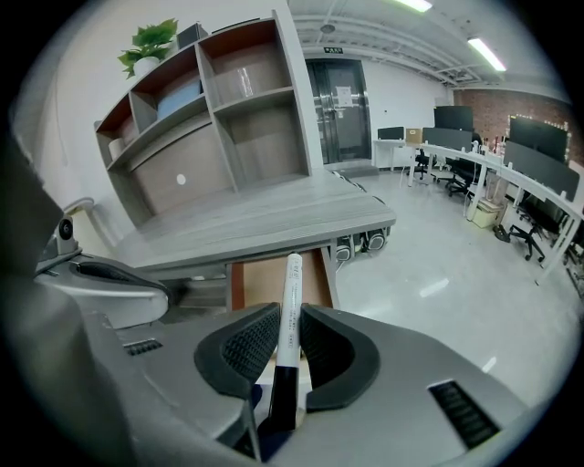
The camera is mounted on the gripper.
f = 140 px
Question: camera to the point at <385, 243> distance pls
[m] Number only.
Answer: 0.999

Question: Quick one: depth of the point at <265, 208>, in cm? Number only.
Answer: 26.6

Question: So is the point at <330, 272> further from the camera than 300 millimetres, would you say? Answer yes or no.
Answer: no

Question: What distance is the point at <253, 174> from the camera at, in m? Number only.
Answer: 0.527

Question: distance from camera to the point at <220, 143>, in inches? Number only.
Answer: 13.6

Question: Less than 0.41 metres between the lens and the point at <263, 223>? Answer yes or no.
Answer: yes

